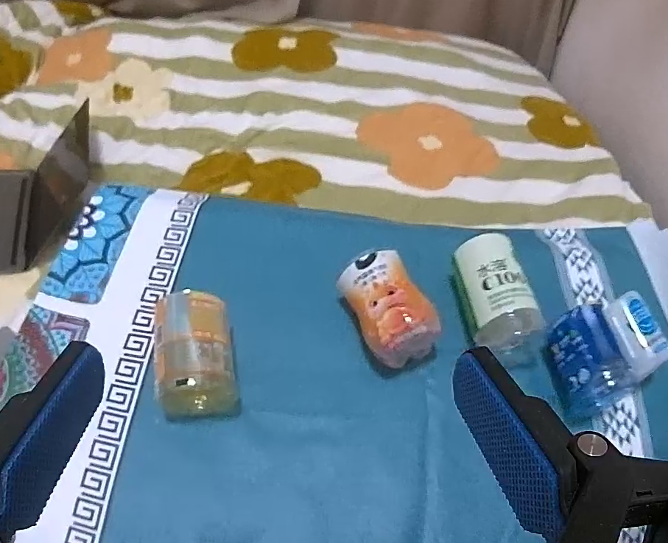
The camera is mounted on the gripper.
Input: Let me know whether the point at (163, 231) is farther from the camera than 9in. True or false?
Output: True.
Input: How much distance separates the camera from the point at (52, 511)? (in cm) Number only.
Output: 25.4
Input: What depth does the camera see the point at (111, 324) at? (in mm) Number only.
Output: 360
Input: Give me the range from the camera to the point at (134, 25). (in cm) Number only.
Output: 104.1
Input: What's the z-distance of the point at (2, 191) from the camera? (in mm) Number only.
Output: 685
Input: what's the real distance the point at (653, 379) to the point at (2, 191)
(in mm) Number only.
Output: 1041
